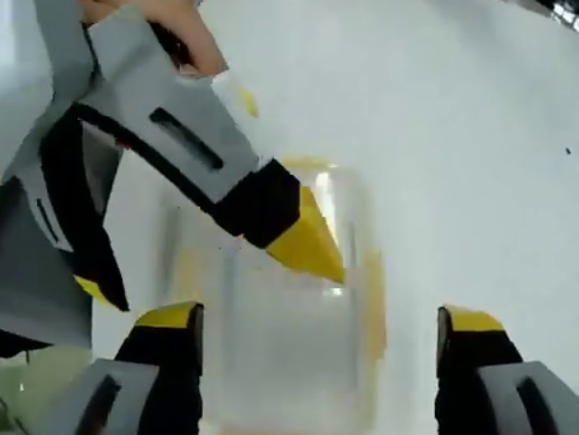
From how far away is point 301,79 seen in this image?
29.1 centimetres

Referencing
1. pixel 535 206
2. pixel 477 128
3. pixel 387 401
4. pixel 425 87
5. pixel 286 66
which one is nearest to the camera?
pixel 387 401

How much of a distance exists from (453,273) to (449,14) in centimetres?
47.2

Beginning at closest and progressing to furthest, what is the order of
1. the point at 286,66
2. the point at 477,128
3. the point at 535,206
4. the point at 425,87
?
the point at 535,206 < the point at 477,128 < the point at 425,87 < the point at 286,66

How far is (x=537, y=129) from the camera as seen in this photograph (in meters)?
0.23

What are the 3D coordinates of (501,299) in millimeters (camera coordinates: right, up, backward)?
(183, -78, -176)

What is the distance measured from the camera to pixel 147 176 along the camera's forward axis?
0.28 m

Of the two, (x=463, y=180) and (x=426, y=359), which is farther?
(x=463, y=180)

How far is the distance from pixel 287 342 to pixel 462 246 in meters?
0.17

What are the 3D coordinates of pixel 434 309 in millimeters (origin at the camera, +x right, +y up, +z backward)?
(114, -77, -187)

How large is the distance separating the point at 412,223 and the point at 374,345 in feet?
0.35

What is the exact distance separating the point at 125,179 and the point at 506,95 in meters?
0.51

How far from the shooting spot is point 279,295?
0.21 meters

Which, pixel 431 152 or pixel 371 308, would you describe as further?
pixel 431 152

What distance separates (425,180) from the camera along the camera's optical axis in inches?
8.93

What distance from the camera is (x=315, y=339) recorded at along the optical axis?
0.20 metres

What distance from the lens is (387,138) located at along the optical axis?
9.74 inches

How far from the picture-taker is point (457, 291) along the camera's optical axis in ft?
0.62

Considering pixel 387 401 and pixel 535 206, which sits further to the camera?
pixel 535 206

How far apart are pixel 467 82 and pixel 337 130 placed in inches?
8.00

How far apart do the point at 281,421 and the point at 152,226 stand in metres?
0.22

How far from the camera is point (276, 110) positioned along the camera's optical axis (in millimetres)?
278

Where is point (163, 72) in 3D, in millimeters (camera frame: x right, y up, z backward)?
(-36, 39, -61)
